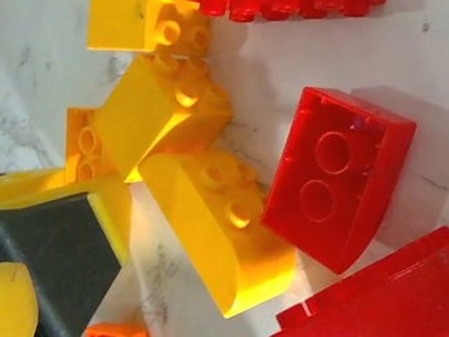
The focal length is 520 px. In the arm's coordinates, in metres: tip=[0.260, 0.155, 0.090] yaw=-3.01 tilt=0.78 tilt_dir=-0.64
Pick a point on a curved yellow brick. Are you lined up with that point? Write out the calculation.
Curved yellow brick: pixel (206, 191)
Spot straight below the gripper: (413, 243)
Gap right in the picture ≈ -0.071 m
Gap up in the picture ≈ 0.009 m
Picture right, in the arm's axes = (cos(yaw), sin(yaw)) = (cos(-3.01), sin(-3.01)) = (-0.991, -0.131)
Picture up, in the arm's axes = (-sin(yaw), cos(yaw)) = (0.131, -0.991)
Move = gap right × picture right + gap up × picture up = -0.071 × (-0.991, -0.131) + 0.009 × (0.131, -0.991) = (0.072, 0.000) m
Goal = tip + move = (0.260, 0.155) + (0.072, 0.000) = (0.332, 0.155) m
Distance to move = √(0.072² + 0.000²) = 0.072 m
Lined up (within 0.02 m)? 0.072 ≥ 0.02, so no
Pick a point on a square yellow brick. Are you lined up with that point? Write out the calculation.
Square yellow brick: pixel (138, 11)
Spot straight below the gripper: (413, 243)
Gap right in the picture ≈ -0.101 m
Gap up in the picture ≈ 0.075 m
Picture right, in the arm's axes = (cos(yaw), sin(yaw)) = (cos(-3.01), sin(-3.01)) = (-0.991, -0.131)
Picture up, in the arm's axes = (-sin(yaw), cos(yaw)) = (0.131, -0.991)
Move = gap right × picture right + gap up × picture up = -0.101 × (-0.991, -0.131) + 0.075 × (0.131, -0.991) = (0.110, -0.061) m
Goal = tip + move = (0.260, 0.155) + (0.110, -0.061) = (0.370, 0.094) m
Distance to move = √(0.110² + (-0.061)²) = 0.126 m
Lined up (within 0.02 m)? 0.126 ≥ 0.02, so no
